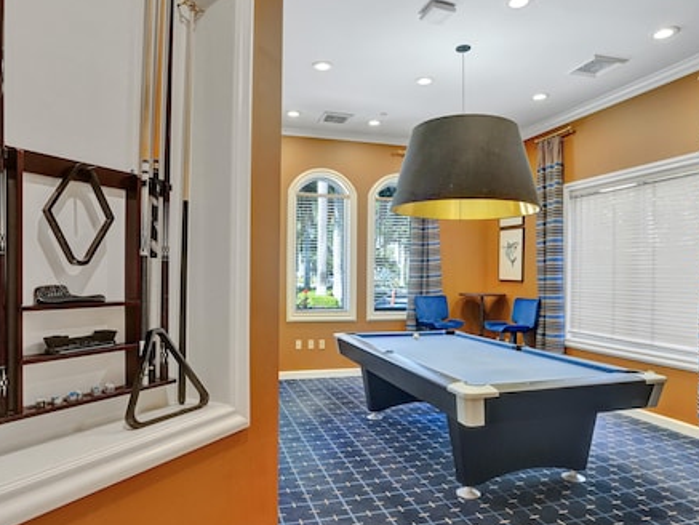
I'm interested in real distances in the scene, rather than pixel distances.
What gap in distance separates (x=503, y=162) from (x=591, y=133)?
306 centimetres

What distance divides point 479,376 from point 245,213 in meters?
1.90

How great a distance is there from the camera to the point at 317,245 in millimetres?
6376

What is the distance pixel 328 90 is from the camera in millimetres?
4923

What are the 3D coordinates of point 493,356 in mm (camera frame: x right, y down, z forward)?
(1068, 702, 3788)

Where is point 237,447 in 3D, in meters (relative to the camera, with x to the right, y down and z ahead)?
(-0.39, 0.64, 1.71)

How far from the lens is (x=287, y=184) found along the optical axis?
241 inches

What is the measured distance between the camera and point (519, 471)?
3239 millimetres

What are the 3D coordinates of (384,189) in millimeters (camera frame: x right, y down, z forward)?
(450, -952, 6636)

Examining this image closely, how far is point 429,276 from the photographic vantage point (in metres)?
6.41

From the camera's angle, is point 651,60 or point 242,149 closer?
point 242,149

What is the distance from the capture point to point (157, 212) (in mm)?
1641

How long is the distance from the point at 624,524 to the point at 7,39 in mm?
3349

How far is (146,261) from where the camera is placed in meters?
1.59

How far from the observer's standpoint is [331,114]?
221 inches

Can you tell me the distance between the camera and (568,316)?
559cm

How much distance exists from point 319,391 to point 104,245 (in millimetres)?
4231

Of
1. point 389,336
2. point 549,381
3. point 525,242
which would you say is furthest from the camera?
point 525,242

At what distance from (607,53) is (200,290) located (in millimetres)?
3913

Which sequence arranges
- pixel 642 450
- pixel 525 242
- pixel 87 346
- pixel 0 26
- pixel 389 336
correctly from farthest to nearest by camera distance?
pixel 525 242
pixel 389 336
pixel 642 450
pixel 87 346
pixel 0 26

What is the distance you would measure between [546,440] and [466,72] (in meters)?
3.11

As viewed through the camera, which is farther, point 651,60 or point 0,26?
point 651,60

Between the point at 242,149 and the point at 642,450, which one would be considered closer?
the point at 242,149
